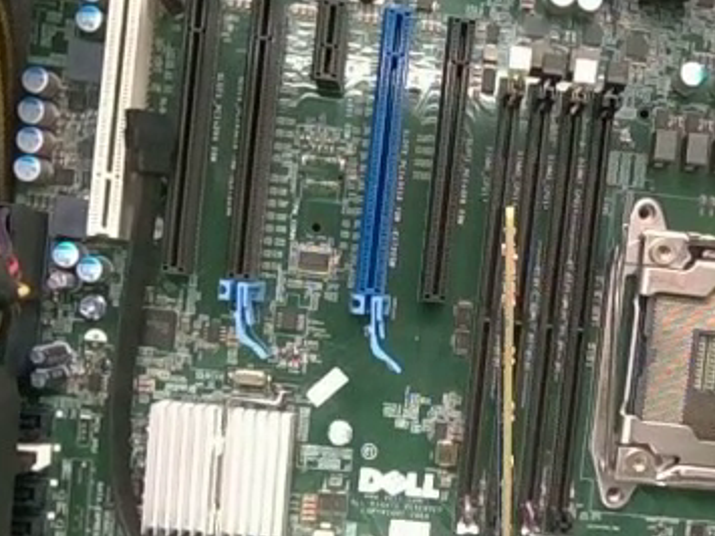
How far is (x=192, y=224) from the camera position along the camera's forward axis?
10.26 inches

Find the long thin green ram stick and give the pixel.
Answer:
[510,412]

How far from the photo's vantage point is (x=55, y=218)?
0.863 feet

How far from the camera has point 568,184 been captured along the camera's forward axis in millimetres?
254

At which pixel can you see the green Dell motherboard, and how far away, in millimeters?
[331,129], 263 millimeters

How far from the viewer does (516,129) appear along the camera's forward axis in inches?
10.07

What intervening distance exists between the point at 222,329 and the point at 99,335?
3.9 centimetres

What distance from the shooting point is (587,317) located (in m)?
0.252

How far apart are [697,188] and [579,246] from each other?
45 mm

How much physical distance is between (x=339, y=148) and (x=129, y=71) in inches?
2.59

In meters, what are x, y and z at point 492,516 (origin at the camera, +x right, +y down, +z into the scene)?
(0.044, 0.081, 0.251)

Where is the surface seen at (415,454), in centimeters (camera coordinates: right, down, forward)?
(1.9, 6.1, 25.8)

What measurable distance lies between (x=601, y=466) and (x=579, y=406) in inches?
0.87

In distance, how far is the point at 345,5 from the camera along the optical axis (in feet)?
0.852

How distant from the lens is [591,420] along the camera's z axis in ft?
0.829

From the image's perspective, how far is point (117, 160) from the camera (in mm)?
252
